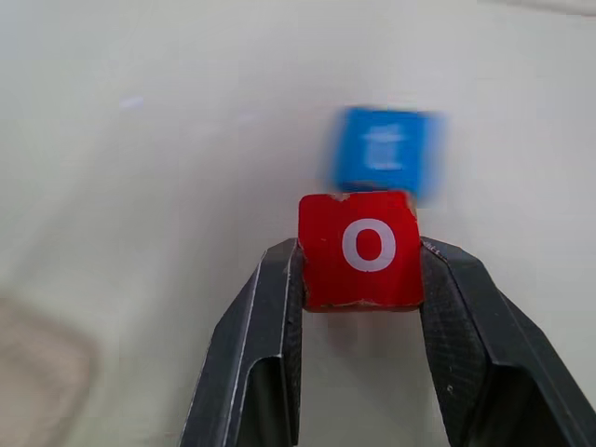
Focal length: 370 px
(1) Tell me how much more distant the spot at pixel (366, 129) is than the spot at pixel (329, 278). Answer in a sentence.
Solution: Taking the spot at pixel (329, 278) as the reference, the spot at pixel (366, 129) is farther away by 0.022 m.
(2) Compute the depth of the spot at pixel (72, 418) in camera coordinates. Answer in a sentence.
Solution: The spot at pixel (72, 418) has a depth from the camera of 0.093 m.
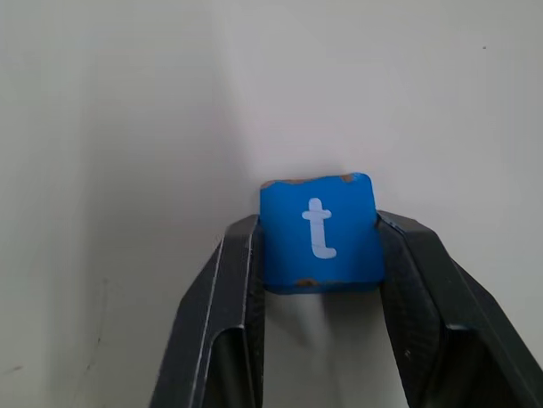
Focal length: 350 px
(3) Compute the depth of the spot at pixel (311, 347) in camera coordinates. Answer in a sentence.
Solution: The spot at pixel (311, 347) has a depth from the camera of 0.092 m.
